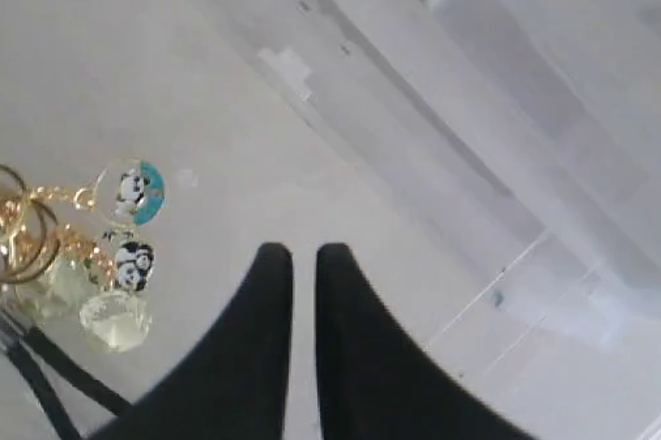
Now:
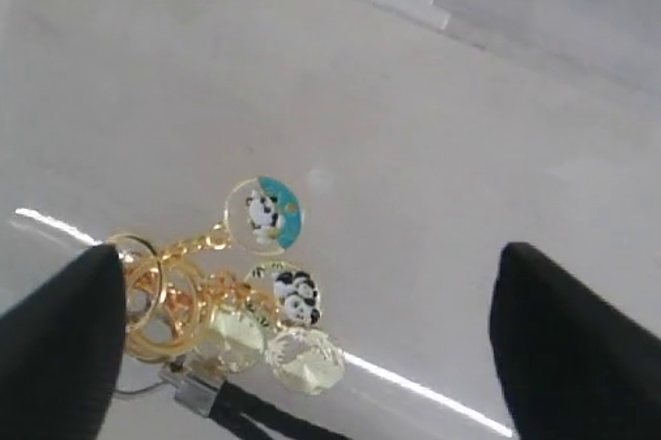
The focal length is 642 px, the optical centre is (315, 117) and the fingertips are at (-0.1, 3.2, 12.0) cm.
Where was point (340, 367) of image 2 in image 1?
[143, 333]
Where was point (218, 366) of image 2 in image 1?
[32, 309]
